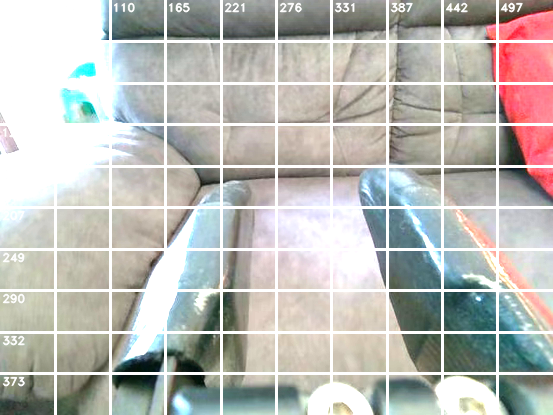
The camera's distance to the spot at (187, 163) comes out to 30.3 inches.
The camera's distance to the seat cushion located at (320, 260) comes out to 20.1 inches.
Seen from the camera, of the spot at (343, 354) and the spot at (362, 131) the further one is the spot at (362, 131).
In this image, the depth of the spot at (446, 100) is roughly 29.8 inches.
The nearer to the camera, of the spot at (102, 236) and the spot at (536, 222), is the spot at (102, 236).
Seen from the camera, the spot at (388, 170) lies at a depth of 3.3 inches.
